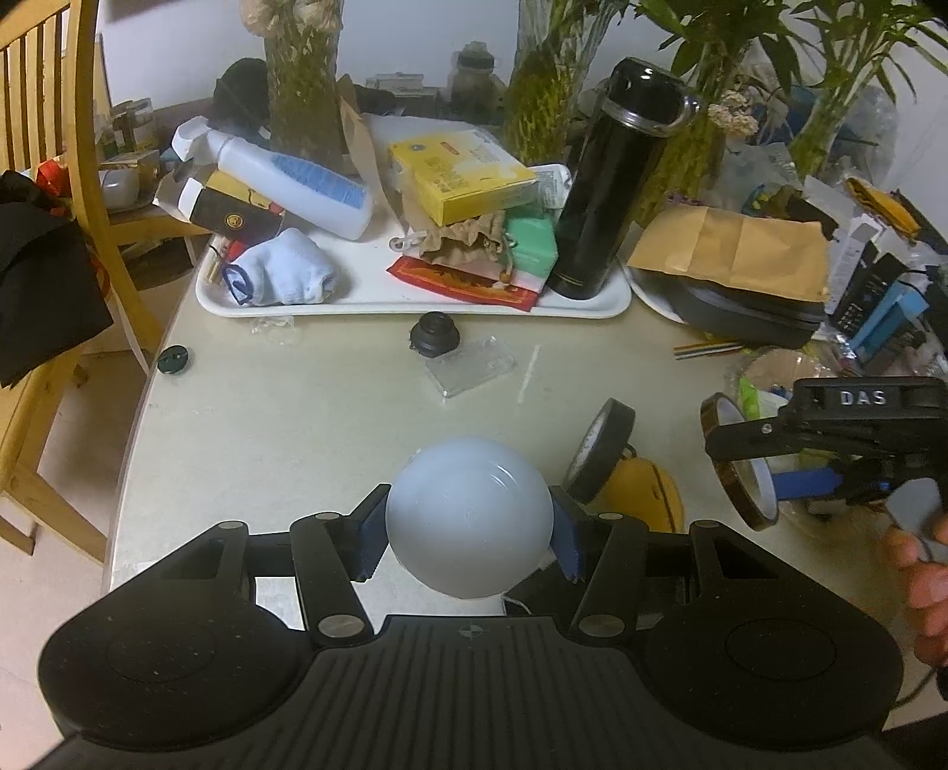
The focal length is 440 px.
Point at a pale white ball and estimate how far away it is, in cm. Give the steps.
Location: (467, 504)
Edge pixels: (404, 467), (535, 568)
Span in the image = sqrt((535 - 404)**2 + (568 - 467)**2) = 165 px
True span ~ 5.1 cm
Distance from the camera = focal length * true span / span in the image = 440 * 5.1 / 165 = 13.6 cm
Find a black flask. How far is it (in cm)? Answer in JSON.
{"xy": [623, 177], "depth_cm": 32.0}
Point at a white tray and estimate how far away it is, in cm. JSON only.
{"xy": [414, 305], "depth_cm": 36.9}
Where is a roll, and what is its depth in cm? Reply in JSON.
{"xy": [599, 449], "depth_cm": 25.5}
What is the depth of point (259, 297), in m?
0.33
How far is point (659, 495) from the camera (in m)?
0.27
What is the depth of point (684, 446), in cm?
34.9
